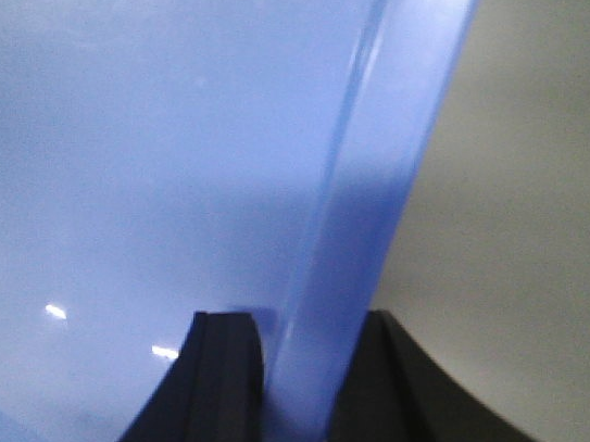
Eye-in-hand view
Operator: please estimate depth for pixel column 291, row 429
(Unit: centimeters)
Robot: 10.2 cm
Operator: Depth to pixel column 231, row 88, please. (Unit: centimeters)
Robot: 11.8 cm
Operator: Determine whether pixel column 233, row 305 is positioned farther from the camera than pixel column 347, row 355.
Robot: yes
Operator: Please tell me the depth of pixel column 391, row 199 as seen from the camera. (Unit: centimeters)
Robot: 9.4 cm
Operator: Depth to pixel column 8, row 273, please. (Unit: centimeters)
Robot: 14.6 cm
Operator: If I'm looking through this camera, how far away is pixel column 128, row 412, in centimeters?
Robot: 14.9 cm
